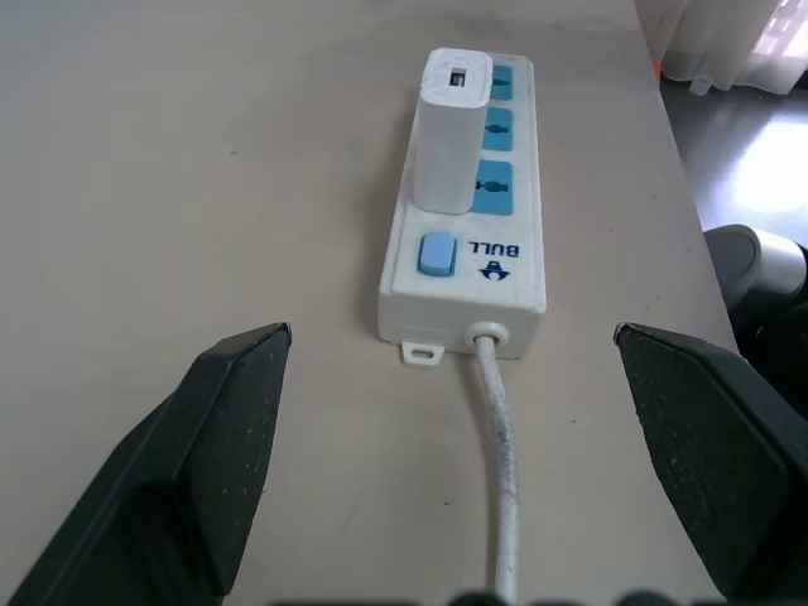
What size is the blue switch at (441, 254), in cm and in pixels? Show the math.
Real size ≈ 1.2 cm
Opposite edges: (419, 254), (455, 254)
Size in pixels = 455 - 419 = 36 px
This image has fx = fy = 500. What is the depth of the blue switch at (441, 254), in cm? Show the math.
Depth = focal length · real size / size in pixels = 500 · 1.2 / 36 = 16.7 cm
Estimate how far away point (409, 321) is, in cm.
17.7
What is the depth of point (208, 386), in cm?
6.9
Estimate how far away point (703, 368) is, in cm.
7.4
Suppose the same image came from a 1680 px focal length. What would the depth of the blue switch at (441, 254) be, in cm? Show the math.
Depth = focal length · real size / size in pixels = 1680 · 1.2 / 36 = 56.0 cm
